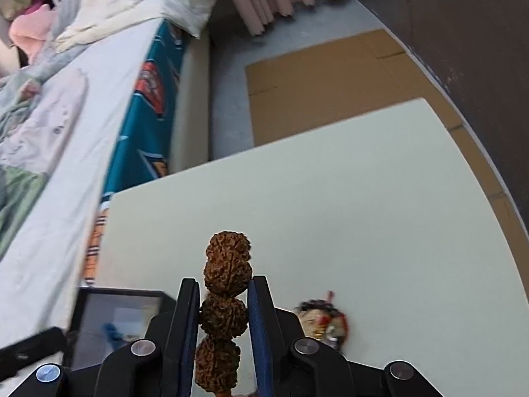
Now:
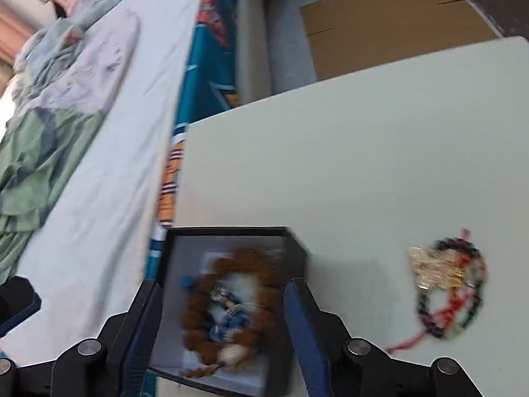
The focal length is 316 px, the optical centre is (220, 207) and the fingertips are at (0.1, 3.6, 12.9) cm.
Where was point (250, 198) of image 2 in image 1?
[152, 263]
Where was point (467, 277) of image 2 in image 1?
[328, 334]
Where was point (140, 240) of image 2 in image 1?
[68, 294]
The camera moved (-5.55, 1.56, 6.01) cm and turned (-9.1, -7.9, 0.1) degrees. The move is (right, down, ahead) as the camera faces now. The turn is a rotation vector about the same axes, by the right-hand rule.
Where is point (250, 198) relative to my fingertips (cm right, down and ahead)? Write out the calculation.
In image 1: (152, 263)
Lens distortion: small
Corrected for the turn = (152, 263) rotated by (9.1, 7.9, -0.1) degrees = (197, 212)
Shift in x = 197 - 250 = -53 px
Pixels from centre = 197 - 220 = -23 px
Depth = (focal length * move right - pixels from centre * move ahead) / shift = (316 * (-5.55) - (-23) * 6.01) / (-53) = (-1753.8 - (-138.23)) / (-53) = -1615.57 / (-53) = 30.5 cm
Right of the camera = (x - centre x) * depth / focal length = (250 - 220) * 30.5 / 316 = 2.9 cm
Down from the camera = (y - centre y) * depth / focal length = (198 - 207) * 30.5 / 316 = -0.9 cm
Offset = (right, down, depth) - fingertips = (2.9, -0.9, 30.5) - (0.1, 3.6, 12.9) = (2.8, -4.5, 17.6) cm
If I closed now, would that point be between the fingertips? no
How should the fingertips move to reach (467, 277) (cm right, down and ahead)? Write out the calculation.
In image 1: (328, 334)
Lens distortion: too large to triangulate
Depth by eye: about 16.7 cm
Right of the camera: about 17.4 cm
Down from the camera: about 4.9 cm
Offset = (right, down, depth) - fingertips = (17.4, 4.9, 16.7) - (0.1, 3.6, 12.9) = (17.3, 1.3, 3.8) cm
If I closed now, would that point be between the fingertips? no
